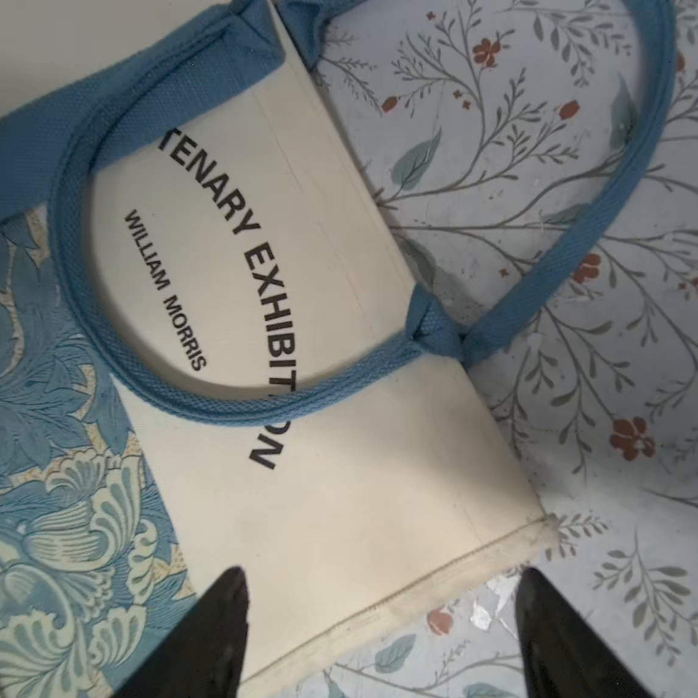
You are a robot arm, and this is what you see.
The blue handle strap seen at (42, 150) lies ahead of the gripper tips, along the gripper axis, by 14.4 cm.
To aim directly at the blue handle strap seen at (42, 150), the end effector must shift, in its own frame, up.
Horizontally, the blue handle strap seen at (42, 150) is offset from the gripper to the left.
